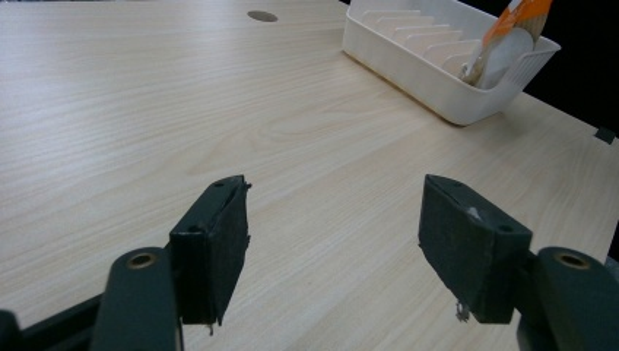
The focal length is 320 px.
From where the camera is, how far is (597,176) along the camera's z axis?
354 millimetres

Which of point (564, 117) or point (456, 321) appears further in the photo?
point (564, 117)

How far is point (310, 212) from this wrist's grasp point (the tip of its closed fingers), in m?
0.114

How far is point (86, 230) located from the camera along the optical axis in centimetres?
17.9

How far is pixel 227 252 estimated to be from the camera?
79 mm

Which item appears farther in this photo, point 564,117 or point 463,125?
point 564,117

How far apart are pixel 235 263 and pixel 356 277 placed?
0.411ft

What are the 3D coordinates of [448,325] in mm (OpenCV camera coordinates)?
(82, 88, 185)

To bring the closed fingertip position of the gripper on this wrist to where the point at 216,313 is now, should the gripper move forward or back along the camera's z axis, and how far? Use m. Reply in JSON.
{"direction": "back", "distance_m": 0.041}

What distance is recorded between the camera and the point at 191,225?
0.070 metres

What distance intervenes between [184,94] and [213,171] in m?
0.110

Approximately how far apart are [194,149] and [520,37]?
12.80 inches

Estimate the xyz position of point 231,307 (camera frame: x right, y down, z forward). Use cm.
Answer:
(-4.1, 6.9, 16.6)

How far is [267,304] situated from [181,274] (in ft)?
0.373

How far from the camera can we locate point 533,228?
0.866ft

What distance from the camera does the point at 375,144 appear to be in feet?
1.007

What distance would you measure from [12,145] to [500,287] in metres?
0.284

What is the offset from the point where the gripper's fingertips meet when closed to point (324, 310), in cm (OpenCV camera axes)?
(-0.1, 6.7, 6.2)

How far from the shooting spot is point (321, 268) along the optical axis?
0.195 metres

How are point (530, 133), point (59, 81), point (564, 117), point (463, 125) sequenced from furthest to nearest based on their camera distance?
point (564, 117) > point (530, 133) > point (463, 125) > point (59, 81)

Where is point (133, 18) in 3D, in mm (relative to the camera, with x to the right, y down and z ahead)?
(-223, -200, 399)

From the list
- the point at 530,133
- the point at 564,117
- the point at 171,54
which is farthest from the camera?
the point at 564,117

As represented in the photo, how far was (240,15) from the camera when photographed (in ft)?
1.600

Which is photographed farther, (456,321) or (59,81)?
(59,81)

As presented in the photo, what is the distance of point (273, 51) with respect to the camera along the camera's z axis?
41.3 cm

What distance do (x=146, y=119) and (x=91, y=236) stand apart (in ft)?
0.384

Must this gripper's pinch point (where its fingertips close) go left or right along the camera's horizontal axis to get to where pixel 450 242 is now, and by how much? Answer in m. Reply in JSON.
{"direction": "right", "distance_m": 0.027}
